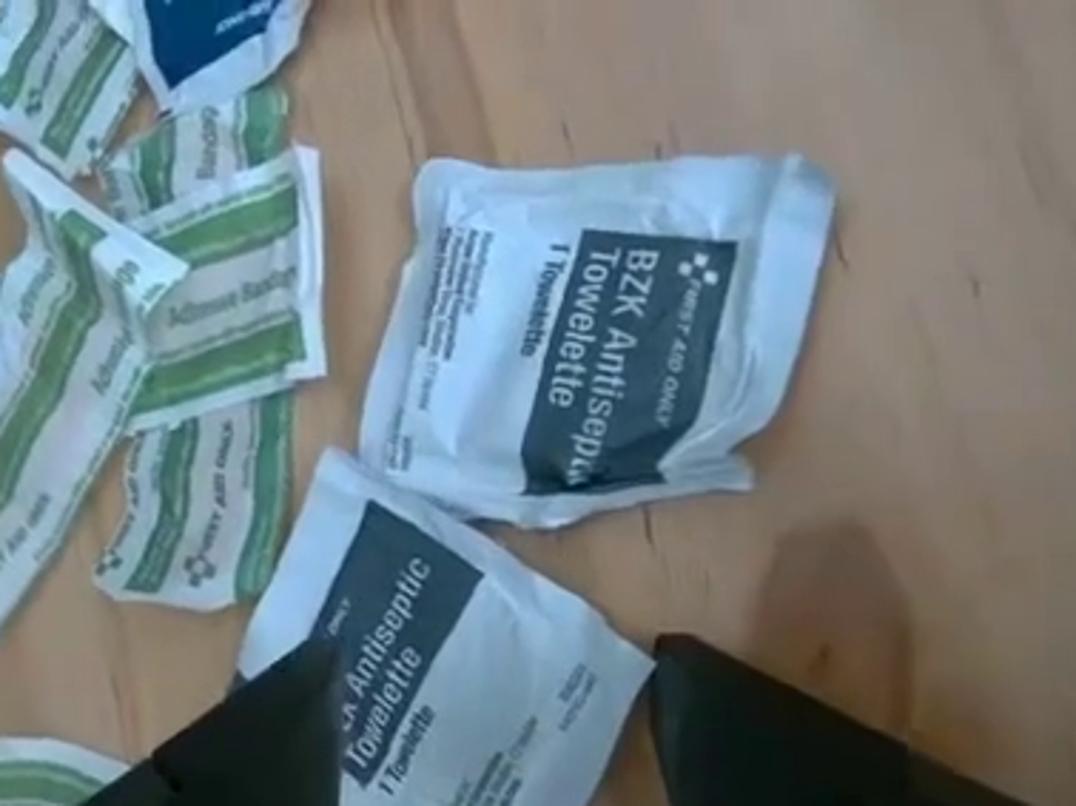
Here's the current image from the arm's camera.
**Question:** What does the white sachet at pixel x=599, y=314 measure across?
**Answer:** About 5.0 centimetres, judging by the image.

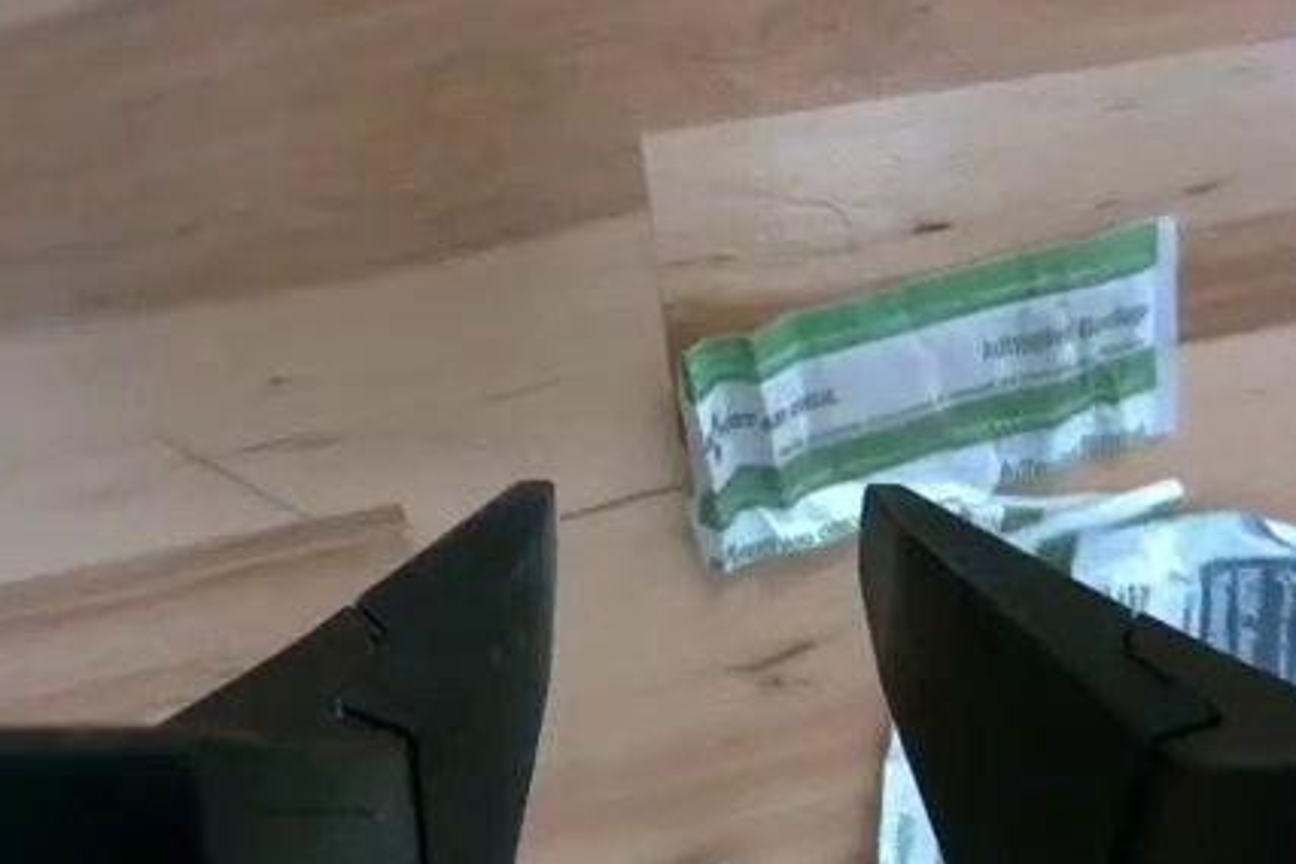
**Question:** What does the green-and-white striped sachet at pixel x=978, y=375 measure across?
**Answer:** About 3.3 centimetres, judging by the image.

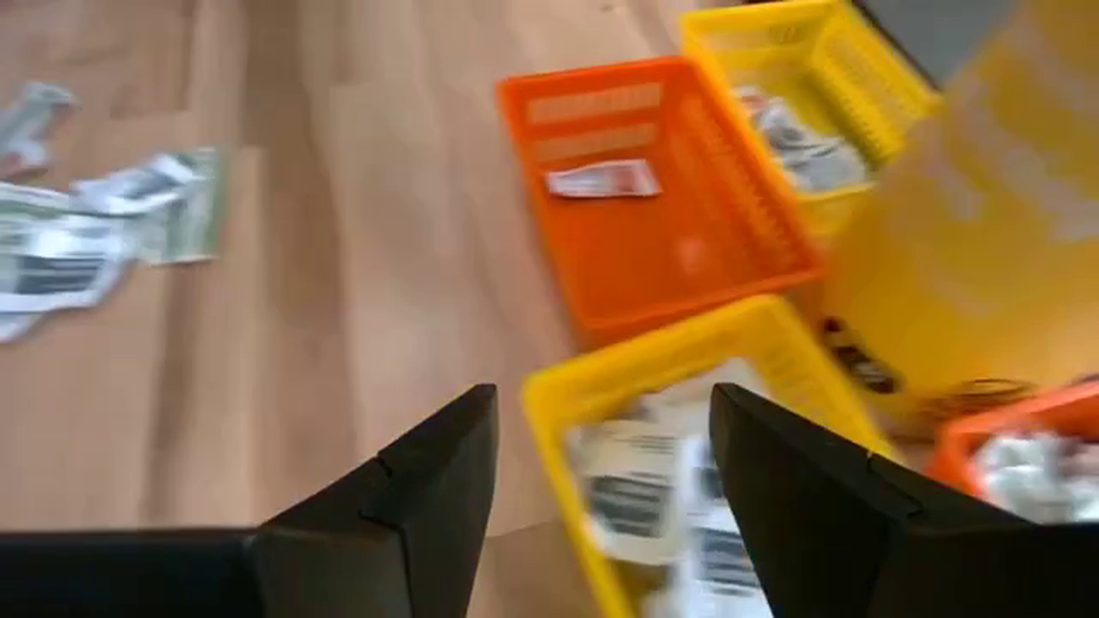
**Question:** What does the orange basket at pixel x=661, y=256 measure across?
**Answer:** About 11.4 centimetres, judging by the image.

